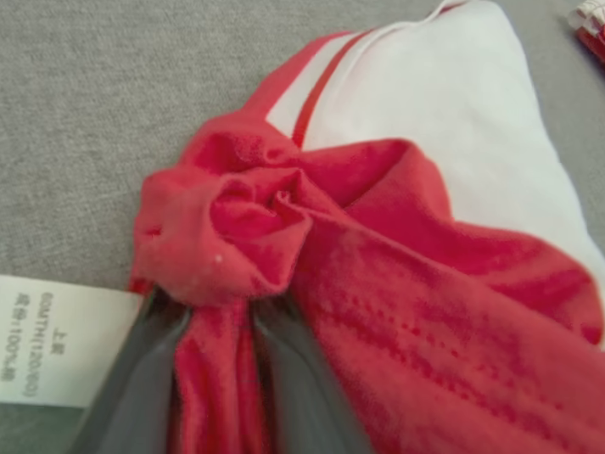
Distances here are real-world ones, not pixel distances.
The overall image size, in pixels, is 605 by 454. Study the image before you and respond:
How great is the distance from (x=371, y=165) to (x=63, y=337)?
80 mm

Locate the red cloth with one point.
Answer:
(427,420)

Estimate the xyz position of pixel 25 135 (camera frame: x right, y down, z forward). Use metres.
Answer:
(-0.070, -0.024, 0.093)

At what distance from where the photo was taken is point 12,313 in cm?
7.7

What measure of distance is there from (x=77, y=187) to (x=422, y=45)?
0.111 metres

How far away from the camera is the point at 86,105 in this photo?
0.349ft

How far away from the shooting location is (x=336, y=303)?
0.271ft

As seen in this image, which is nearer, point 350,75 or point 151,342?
point 151,342

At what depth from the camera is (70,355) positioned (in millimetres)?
81

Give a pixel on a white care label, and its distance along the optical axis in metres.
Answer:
(47, 341), 0.079 metres

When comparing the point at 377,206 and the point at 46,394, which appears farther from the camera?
the point at 377,206

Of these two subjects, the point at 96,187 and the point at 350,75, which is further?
the point at 350,75

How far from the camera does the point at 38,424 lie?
2.85 inches

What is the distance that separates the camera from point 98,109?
0.355ft

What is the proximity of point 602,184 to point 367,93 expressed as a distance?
0.756ft

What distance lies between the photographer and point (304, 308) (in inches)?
3.37

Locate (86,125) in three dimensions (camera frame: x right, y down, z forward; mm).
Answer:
(-58, -28, 104)

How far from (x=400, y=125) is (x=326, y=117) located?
2.2 cm

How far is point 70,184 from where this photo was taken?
0.312ft
